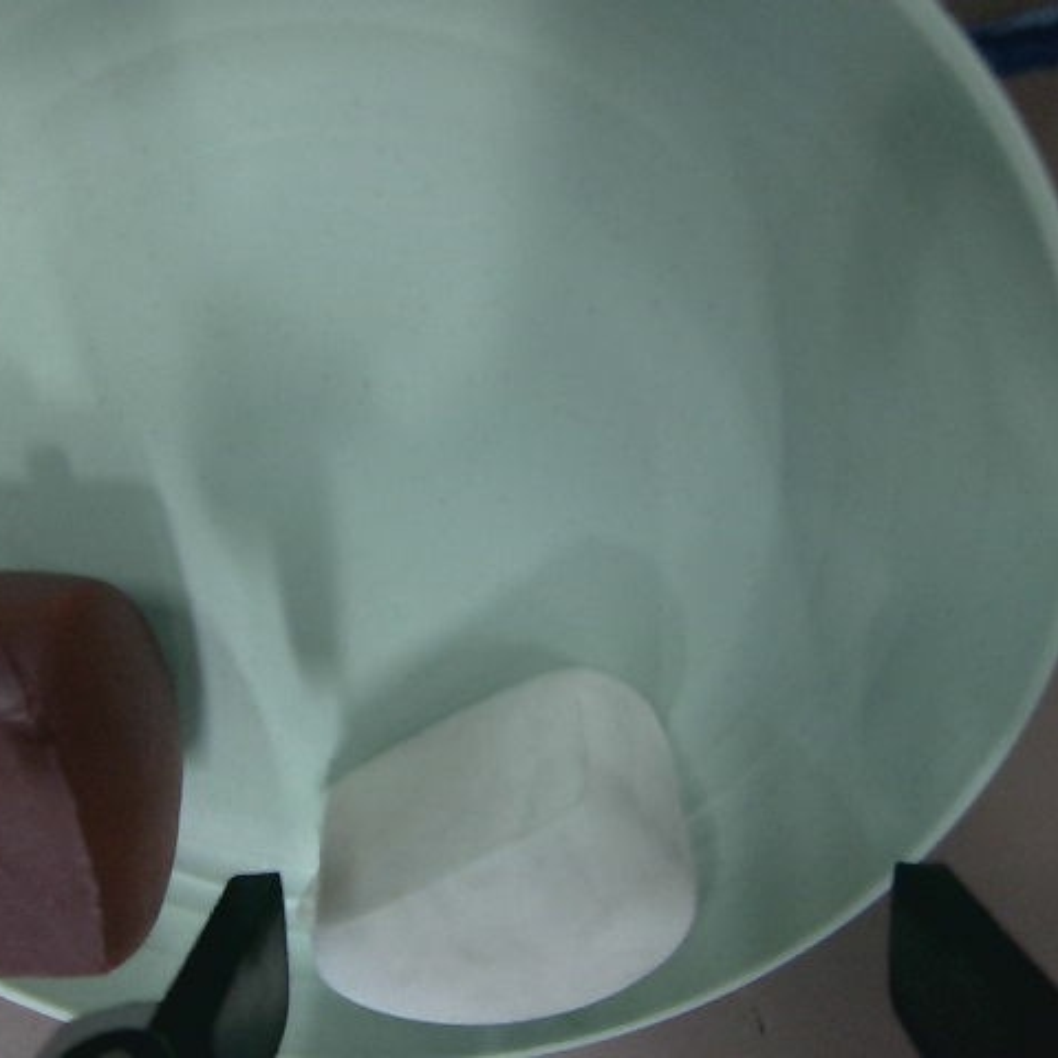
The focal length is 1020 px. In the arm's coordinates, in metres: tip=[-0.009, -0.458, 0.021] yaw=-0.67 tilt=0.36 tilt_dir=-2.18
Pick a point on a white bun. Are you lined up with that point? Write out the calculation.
White bun: pixel (510, 851)
Going straight down, the gripper lands at: (581, 899)
Gap right in the picture: about -0.010 m
Gap up in the picture: about 0.021 m
Picture right, in the arm's axes = (cos(yaw), sin(yaw)) = (cos(-0.67), sin(-0.67)) = (0.784, -0.621)
Picture up, in the arm's axes = (-sin(yaw), cos(yaw)) = (0.621, 0.784)
Move = gap right * picture right + gap up * picture up = -0.010 * (0.784, -0.621) + 0.021 * (0.621, 0.784) = (0.005, 0.023) m
Target = tip + move = (-0.009, -0.458) + (0.005, 0.023) = (-0.004, -0.435) m
Length of the move = sqrt(0.005^2 + 0.023^2) = 0.024 m
Lined up (within 0.02 m)? 0.024 >= 0.02, so no
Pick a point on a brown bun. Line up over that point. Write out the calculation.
Brown bun: pixel (1, 774)
Going straight down, the gripper lands at: (581, 899)
Gap right in the picture: about -0.074 m
Gap up in the picture: about 0.041 m
Picture right, in the arm's axes = (cos(yaw), sin(yaw)) = (cos(-0.67), sin(-0.67)) = (0.784, -0.621)
Picture up, in the arm's axes = (-sin(yaw), cos(yaw)) = (0.621, 0.784)
Move = gap right * picture right + gap up * picture up = -0.074 * (0.784, -0.621) + 0.041 * (0.621, 0.784) = (-0.033, 0.078) m
Target = tip + move = (-0.009, -0.458) + (-0.033, 0.078) = (-0.042, -0.380) m
Length of the move = sqrt((-0.033)^2 + 0.078^2) = 0.085 m
Already lined up (within 0.02 m)? 0.085 >= 0.02, so no
